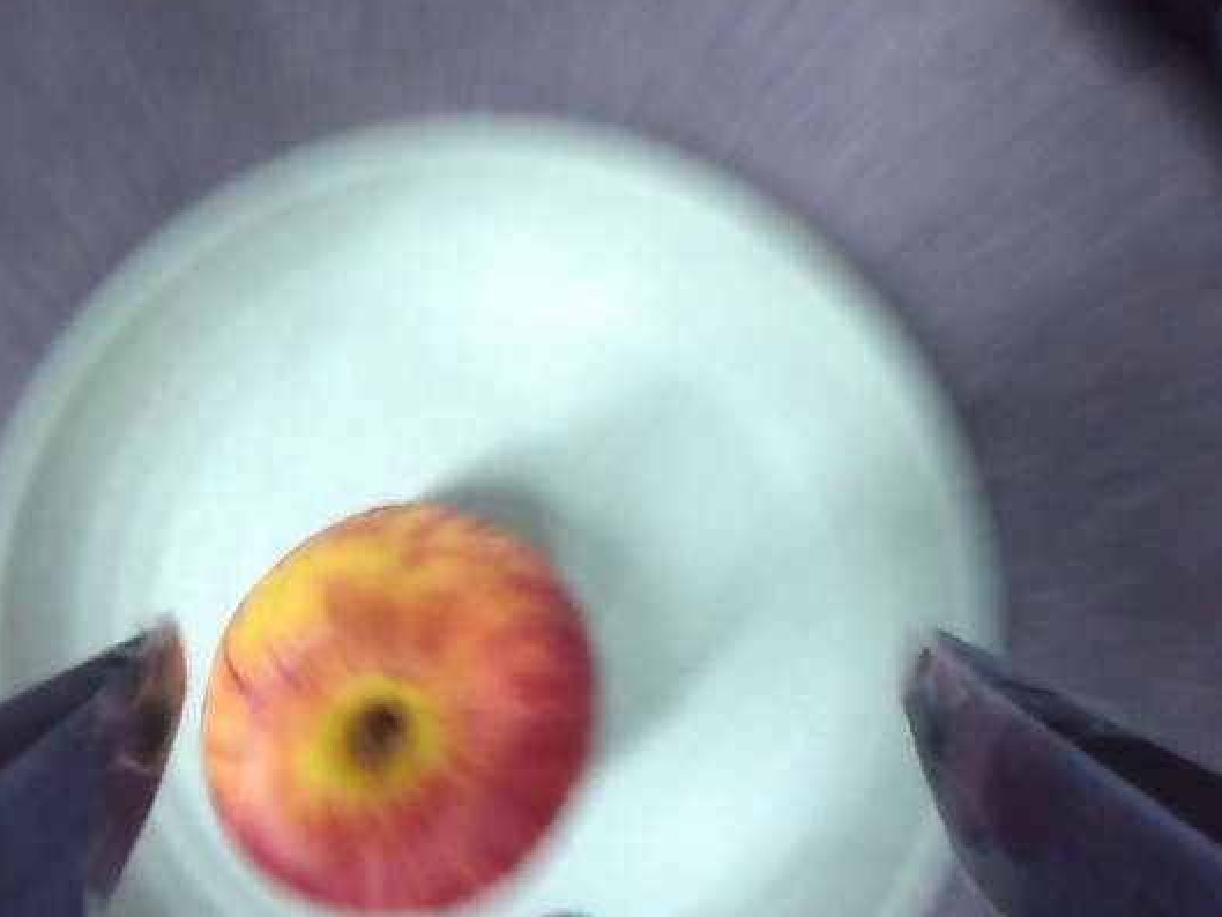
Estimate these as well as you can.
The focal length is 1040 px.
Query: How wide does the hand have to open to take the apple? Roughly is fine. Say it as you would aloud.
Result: Six centimetres
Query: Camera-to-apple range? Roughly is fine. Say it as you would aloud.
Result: Fifteen centimetres
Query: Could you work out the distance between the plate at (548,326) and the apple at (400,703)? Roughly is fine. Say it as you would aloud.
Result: Ten centimetres
